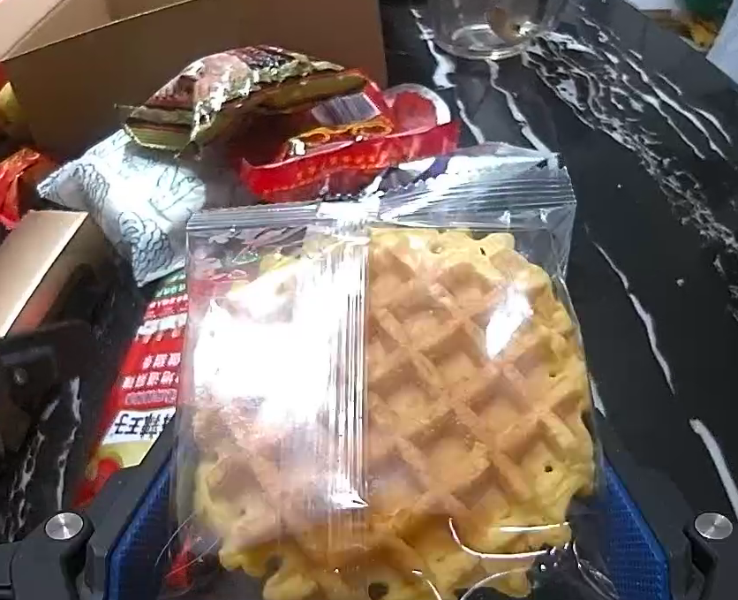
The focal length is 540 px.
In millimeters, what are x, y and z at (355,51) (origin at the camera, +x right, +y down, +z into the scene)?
(-9, -145, 295)

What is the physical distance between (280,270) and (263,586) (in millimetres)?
67

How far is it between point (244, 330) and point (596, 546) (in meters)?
0.084

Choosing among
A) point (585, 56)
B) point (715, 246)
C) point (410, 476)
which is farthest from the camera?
point (585, 56)

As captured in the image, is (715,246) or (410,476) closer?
(410,476)

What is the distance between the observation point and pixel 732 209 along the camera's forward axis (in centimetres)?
21.6

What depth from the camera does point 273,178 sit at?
21.0 centimetres

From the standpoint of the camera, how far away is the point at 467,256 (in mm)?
114

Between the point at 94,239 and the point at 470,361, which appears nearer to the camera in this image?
the point at 470,361

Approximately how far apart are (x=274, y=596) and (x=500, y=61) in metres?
0.343

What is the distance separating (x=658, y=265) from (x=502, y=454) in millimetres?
148

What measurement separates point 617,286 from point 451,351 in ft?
0.406

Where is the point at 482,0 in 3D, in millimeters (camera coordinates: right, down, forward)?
(70, -186, 297)

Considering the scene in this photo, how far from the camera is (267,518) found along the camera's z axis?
0.090 metres

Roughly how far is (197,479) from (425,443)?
43 millimetres

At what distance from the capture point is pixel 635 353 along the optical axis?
0.177 meters

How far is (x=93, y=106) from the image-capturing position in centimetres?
28.5

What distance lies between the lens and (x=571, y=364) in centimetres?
10.4

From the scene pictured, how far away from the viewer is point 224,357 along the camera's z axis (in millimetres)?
111

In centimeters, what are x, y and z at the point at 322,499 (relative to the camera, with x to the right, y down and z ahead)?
(-0.8, 3.5, 9.1)

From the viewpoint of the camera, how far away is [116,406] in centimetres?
17.8

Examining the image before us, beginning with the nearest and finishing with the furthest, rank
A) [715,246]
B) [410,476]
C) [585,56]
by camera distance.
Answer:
[410,476]
[715,246]
[585,56]

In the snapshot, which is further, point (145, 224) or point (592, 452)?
point (145, 224)
